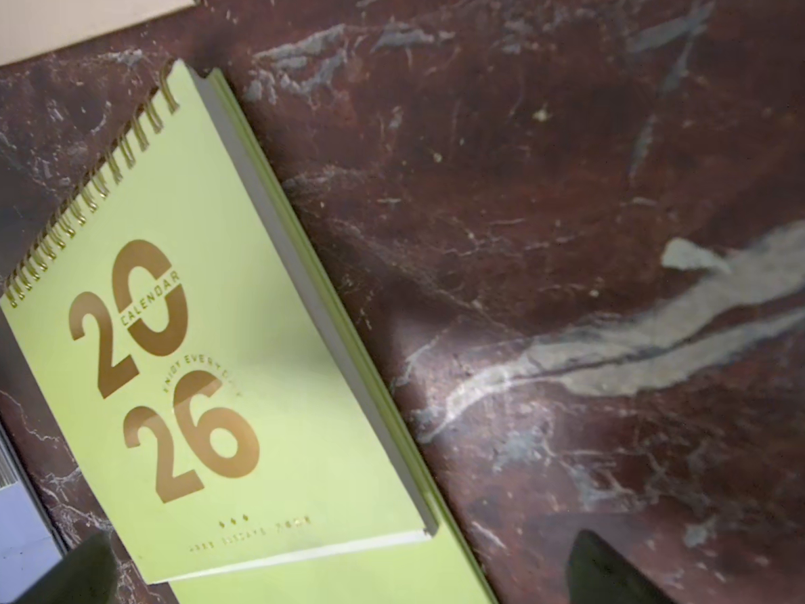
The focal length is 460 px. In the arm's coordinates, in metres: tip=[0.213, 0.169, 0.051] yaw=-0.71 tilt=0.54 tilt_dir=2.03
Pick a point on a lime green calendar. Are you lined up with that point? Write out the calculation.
Lime green calendar: at (239, 440)
Spot straight below the gripper: (399, 471)
Error right in the image ~ -0.054 m
Error up in the image ~ -0.007 m, ignoring height (the point only appears above the landing spot because of the viewpoint)
Image right, in the arm's axes = (cos(yaw), sin(yaw)) = (cos(-0.71), sin(-0.71)) = (0.758, -0.652)
Image up, in the arm's axes = (-sin(yaw), cos(yaw)) = (0.652, 0.758)
Move = error right * image right + error up * image up = -0.054 * (0.758, -0.652) + (-0.007) * (0.652, 0.758) = (-0.045, 0.030) m
New position = tip + move = (0.213, 0.169) + (-0.045, 0.030) = (0.168, 0.199) m
Distance to move = sqrt((-0.045)**2 + 0.030**2) = 0.054 m
Lined up (within 0.02 m)? 0.054 >= 0.02, so no
